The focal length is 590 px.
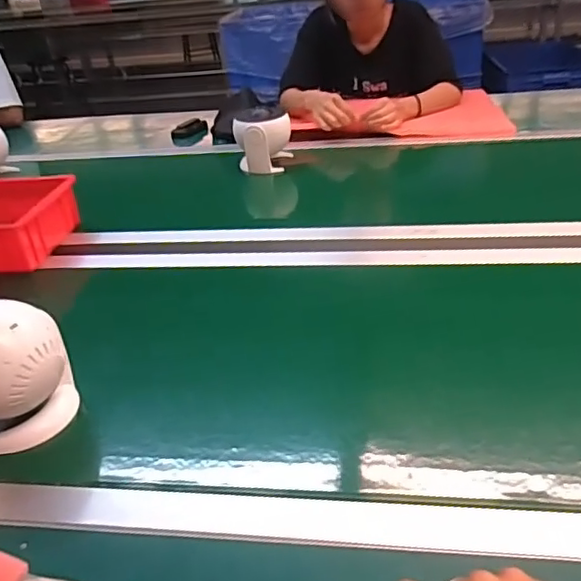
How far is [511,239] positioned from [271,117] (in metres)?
0.554

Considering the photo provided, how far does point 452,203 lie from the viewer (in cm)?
143.8

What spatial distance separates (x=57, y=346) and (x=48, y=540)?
0.186m

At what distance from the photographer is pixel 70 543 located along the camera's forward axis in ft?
1.650

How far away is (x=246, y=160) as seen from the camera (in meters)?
1.198

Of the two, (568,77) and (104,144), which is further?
(568,77)

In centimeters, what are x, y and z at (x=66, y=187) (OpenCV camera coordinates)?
(-38.0, -17.5, 100.4)

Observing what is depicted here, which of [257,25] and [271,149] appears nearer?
[271,149]

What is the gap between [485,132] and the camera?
4.375 ft

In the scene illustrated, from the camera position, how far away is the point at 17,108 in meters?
1.737

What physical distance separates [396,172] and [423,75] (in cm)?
31.6

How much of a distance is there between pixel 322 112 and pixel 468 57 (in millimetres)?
1410

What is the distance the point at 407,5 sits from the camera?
4.706 feet

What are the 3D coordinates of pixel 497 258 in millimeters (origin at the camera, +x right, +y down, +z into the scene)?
(320, -50, 902)

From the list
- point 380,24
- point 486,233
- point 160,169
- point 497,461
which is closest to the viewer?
point 497,461

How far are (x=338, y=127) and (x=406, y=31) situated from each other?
380mm

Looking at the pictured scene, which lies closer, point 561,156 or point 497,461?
point 497,461

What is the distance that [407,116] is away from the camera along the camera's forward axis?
1333 mm

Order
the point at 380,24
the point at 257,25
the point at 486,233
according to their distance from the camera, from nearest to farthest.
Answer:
the point at 486,233 < the point at 380,24 < the point at 257,25

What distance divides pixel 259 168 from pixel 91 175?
39.1 cm

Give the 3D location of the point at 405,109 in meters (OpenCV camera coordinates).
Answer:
(0.264, -0.416, 1.337)

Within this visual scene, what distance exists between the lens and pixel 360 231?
3.024 feet

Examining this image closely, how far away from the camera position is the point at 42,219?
95.1 centimetres
